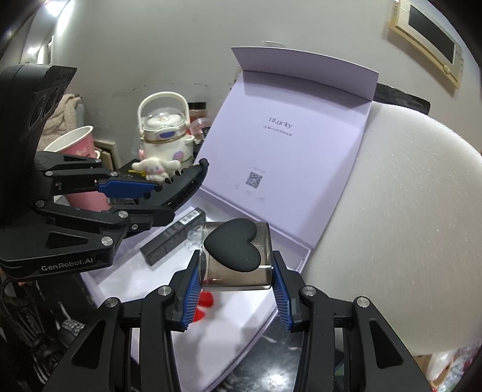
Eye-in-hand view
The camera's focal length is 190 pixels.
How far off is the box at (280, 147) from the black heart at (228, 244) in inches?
7.0 inches

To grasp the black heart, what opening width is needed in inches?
1.0 inches

